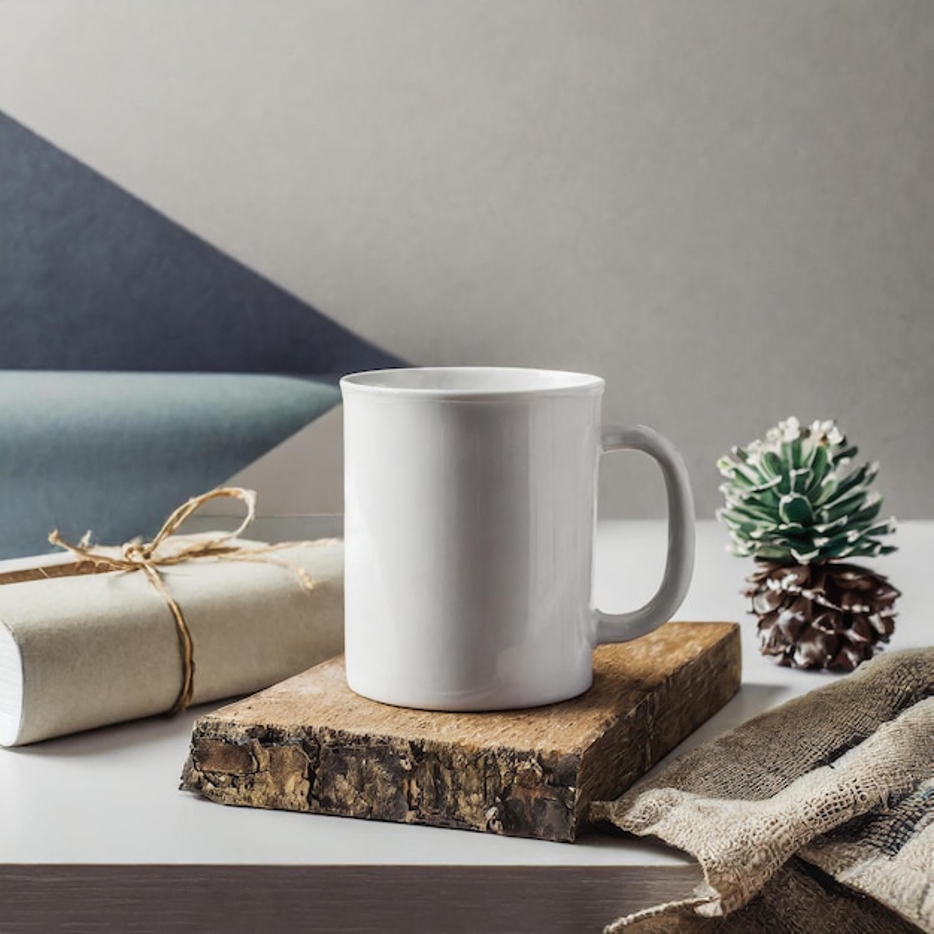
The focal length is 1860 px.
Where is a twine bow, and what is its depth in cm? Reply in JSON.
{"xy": [178, 555], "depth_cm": 65.8}
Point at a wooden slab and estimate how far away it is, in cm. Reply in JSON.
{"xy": [469, 748], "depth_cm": 50.9}
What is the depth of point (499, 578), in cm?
54.2
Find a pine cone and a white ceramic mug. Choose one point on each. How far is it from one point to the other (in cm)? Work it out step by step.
Pine cone: at (821, 613), depth ≈ 68.7 cm
White ceramic mug: at (487, 534), depth ≈ 54.1 cm
Difference in the image plane ≈ 13.0 cm
Depth difference = 68.7 - 54.1 = 14.6 cm
Total distance = √(difference in the image plane² + depth difference²) = √(13.0² + 14.6²) = 19.5 cm
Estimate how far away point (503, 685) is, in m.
0.543
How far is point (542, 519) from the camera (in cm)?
54.6
